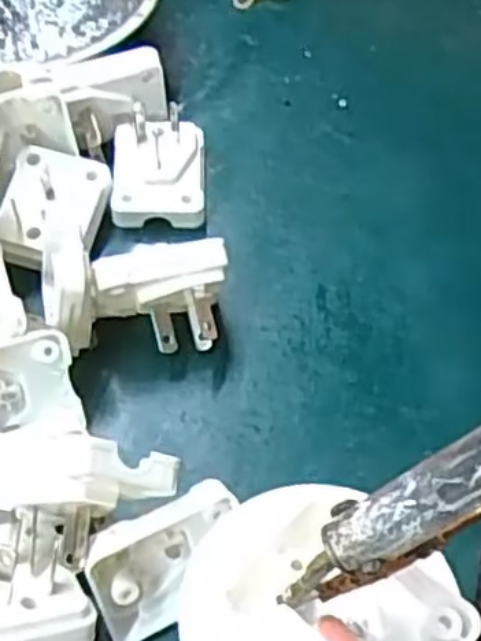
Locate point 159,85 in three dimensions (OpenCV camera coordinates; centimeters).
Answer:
(-3.3, -9.6, 36.6)

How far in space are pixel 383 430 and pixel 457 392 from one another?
32 mm

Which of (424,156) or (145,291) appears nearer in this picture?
(145,291)

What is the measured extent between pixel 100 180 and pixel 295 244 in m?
0.081

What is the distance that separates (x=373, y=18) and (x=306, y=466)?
0.820ft

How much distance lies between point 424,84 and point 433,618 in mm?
286

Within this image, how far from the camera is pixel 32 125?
1.137 feet

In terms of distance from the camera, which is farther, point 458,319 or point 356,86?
point 356,86

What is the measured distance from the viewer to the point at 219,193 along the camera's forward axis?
368 millimetres

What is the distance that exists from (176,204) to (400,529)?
211 millimetres

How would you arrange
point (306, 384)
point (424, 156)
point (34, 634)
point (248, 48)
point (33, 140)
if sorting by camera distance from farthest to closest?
point (248, 48) > point (424, 156) > point (33, 140) > point (306, 384) > point (34, 634)

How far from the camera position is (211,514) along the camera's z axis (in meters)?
0.251

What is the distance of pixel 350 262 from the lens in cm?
35.1

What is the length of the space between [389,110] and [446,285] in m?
0.102

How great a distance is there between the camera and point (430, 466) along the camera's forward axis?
16.8 centimetres

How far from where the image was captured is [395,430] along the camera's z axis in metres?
0.307

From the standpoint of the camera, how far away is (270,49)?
1.391 feet

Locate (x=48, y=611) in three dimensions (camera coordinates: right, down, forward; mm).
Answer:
(-53, 80, 237)

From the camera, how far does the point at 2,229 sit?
0.334 metres

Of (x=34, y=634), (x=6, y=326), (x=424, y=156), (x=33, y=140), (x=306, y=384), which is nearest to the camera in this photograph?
(x=34, y=634)

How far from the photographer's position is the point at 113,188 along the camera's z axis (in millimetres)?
356

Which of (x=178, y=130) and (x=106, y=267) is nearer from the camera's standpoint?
(x=106, y=267)

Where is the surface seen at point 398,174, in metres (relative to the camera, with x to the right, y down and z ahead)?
(0.067, -0.062, 0.378)
